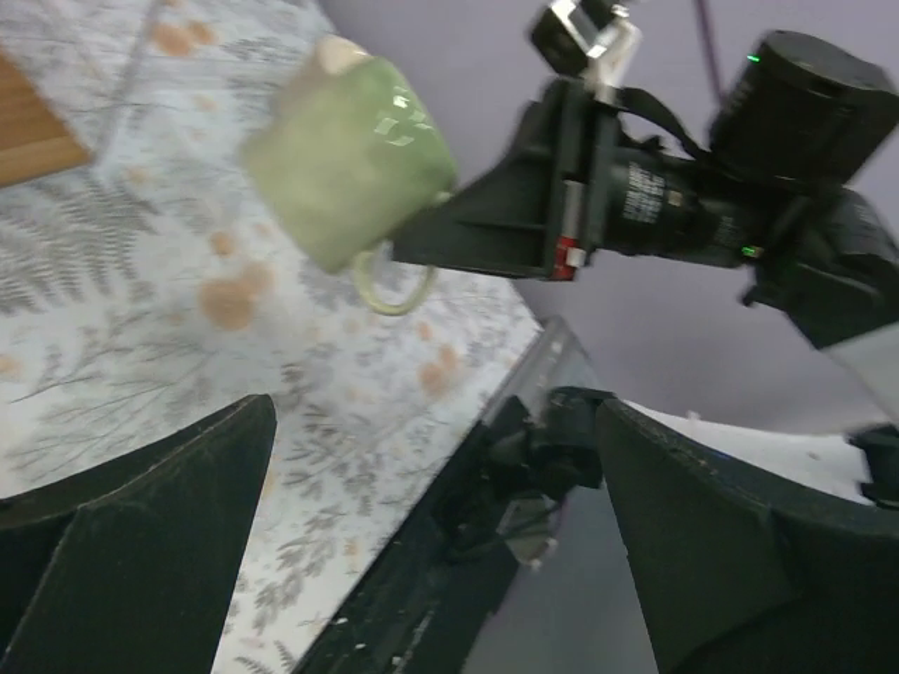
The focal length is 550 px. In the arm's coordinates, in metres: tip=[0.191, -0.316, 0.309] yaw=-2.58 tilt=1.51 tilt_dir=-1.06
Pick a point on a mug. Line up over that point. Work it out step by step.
Mug: at (351, 157)
Going straight down, the gripper lands at: (101, 572)
Error right in the image ≈ -0.006 m, ignoring height (the point only appears right of the landing spot because of the viewpoint)
Error up in the image ≈ 0.157 m
Image right, in the arm's axes = (cos(yaw), sin(yaw)) = (cos(-2.58), sin(-2.58)) = (-0.846, -0.533)
Image up, in the arm's axes = (-sin(yaw), cos(yaw)) = (0.533, -0.846)
Move = error right * image right + error up * image up = -0.006 * (-0.846, -0.533) + 0.157 * (0.533, -0.846) = (0.089, -0.130) m
Goal = tip + move = (0.191, -0.316) + (0.089, -0.130) = (0.280, -0.446) m
Length of the move = sqrt(0.089^2 + (-0.130)^2) = 0.158 m
Lined up before moving (within 0.02 m)? 0.158 >= 0.02, so no
